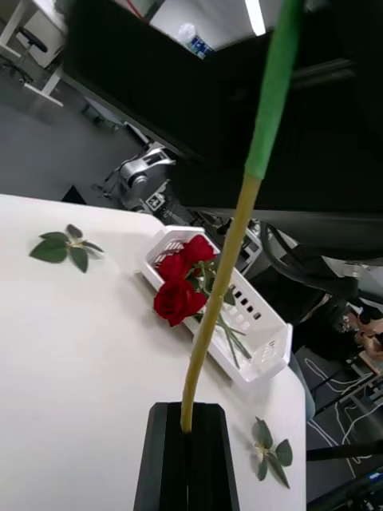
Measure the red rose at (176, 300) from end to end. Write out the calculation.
Actual size ≈ 8.2 cm
Opposite edges: (161, 316), (192, 286)
Apparent size = √((192 − 161)² + (316 − 286)²) = 43 px
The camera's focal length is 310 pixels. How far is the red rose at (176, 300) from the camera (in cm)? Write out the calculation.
Depth = focal length × actual size ÷ apparent size = 310 × 8.2 ÷ 43 = 59.1 cm
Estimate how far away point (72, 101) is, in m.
4.69
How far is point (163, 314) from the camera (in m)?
0.58
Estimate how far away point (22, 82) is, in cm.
359.2
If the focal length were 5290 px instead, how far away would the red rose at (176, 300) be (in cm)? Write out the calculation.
Depth = focal length × actual size ÷ apparent size = 5290 × 8.2 ÷ 43 = 1008.8 cm
